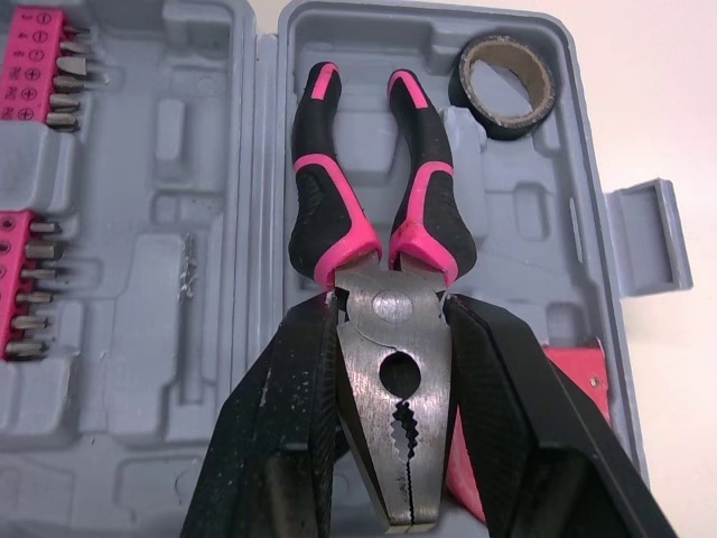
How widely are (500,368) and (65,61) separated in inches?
7.05

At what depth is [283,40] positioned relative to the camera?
0.536ft

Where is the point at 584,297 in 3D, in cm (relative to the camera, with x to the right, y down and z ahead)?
(8.0, 0.9, 15.7)

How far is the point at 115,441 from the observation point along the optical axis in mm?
133

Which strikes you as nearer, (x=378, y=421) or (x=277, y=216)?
(x=378, y=421)

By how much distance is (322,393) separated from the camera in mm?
67

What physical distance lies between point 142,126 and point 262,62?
1.96 inches

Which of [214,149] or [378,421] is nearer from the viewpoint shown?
[378,421]

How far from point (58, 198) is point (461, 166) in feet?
0.46

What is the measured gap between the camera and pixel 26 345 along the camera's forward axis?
132 mm

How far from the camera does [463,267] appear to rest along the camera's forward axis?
0.358 ft

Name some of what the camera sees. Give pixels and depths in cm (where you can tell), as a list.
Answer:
- pliers (323, 212): 11.2 cm
- open tool case (168, 336): 13.4 cm
- tape roll (469, 100): 16.8 cm
- half-hidden pink tape measure (577, 376)

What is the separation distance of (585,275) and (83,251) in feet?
0.57

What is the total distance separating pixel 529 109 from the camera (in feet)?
0.58

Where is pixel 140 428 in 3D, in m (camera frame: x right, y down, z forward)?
(-0.066, 0.047, 0.130)

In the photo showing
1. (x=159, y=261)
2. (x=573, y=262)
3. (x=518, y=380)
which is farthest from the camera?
(x=573, y=262)

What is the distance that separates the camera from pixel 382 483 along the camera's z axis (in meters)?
0.08

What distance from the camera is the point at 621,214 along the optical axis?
15.9cm
